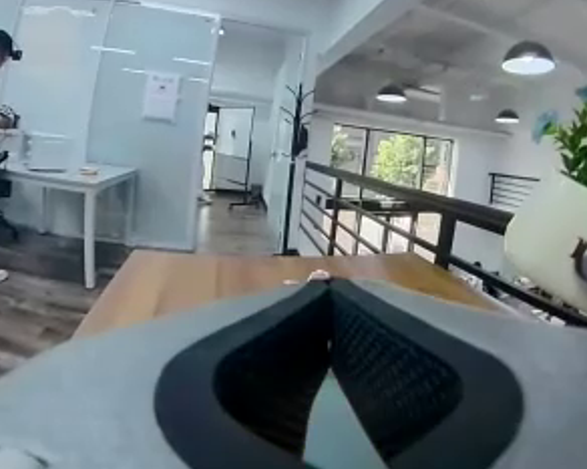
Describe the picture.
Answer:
A wide-angle view of a bright upper-floor office shows a grey and black object up close in front of a wooden surface, with glass walls, a white table, a dark railing and hanging lamps beyond.
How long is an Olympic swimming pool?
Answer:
50 metres
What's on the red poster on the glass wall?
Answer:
The paper there is white, not red.
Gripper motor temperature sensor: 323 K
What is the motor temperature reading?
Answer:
The gripper motor temperature reads 323 K.
i need the depth for the spot at <191, 127>
Report lengths in feet. Round it.
Answer:
9
Which sits further from the lens, the spot at <125, 153> or the white desk at <67, 186>?
Answer:
spot at <125, 153>
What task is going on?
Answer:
Unclear; no object is clearly being handled.
